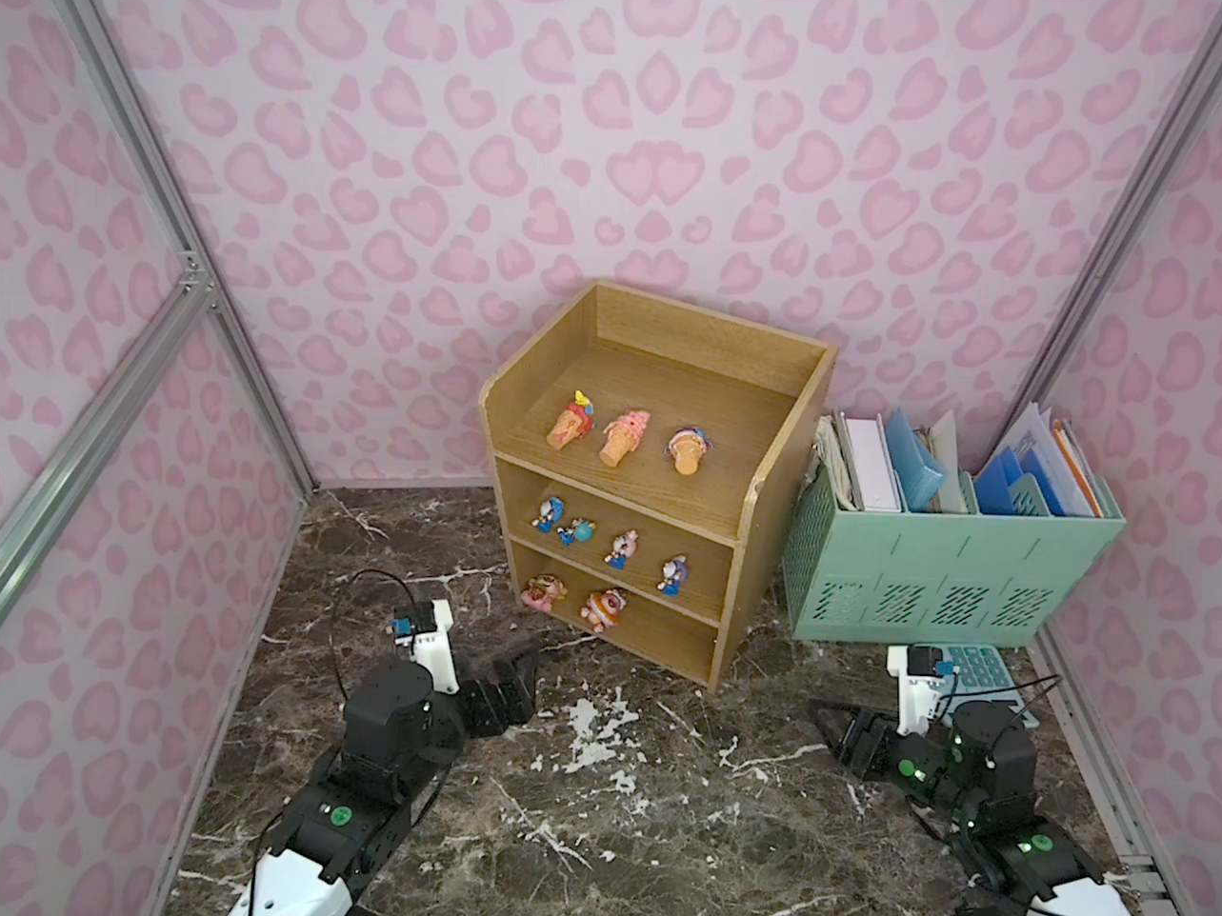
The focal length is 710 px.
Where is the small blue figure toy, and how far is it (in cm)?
(552, 508), 93.2 cm
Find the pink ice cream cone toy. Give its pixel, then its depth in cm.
(625, 434), 79.0 cm
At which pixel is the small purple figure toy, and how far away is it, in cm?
(674, 569), 86.6 cm
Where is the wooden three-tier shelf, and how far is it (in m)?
(645, 444), 0.808 m
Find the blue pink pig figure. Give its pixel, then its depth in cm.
(625, 544), 89.2 cm
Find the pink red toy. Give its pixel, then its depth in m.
(603, 609), 0.999 m
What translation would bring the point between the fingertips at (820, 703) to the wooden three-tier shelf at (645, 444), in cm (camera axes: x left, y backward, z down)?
19.9, 0.1, -29.4
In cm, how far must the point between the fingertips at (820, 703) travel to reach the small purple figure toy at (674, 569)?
22.6
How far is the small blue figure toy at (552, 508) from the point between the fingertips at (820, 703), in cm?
40.6
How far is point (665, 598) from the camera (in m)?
0.874
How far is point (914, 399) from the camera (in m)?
1.153
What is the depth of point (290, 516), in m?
1.246
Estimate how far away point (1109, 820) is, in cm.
88.3
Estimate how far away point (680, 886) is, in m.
0.826
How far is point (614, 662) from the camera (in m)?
1.016
